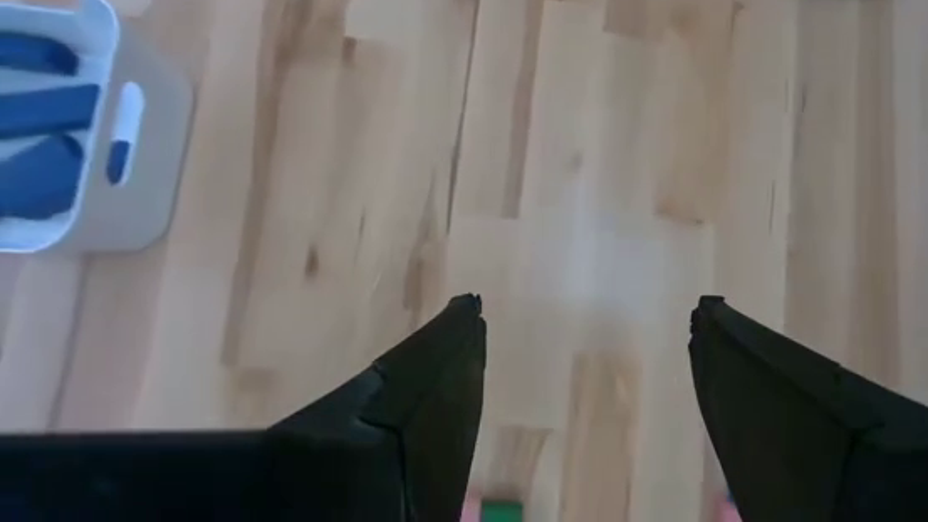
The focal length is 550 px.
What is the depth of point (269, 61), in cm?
36.0
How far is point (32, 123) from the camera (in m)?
0.330
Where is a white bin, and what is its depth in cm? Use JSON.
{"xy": [116, 220], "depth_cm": 29.7}
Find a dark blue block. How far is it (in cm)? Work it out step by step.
Pixel: (44, 111)
Edges: (46, 89), (51, 132)
Apparent span = sqrt((51 - 46)^2 + (132 - 89)^2) = 43 px
Actual span: about 2.7 cm
Depth = focal length * actual span / apparent span = 550 * 2.7 / 43 = 34.5 cm
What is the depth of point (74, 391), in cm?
32.8
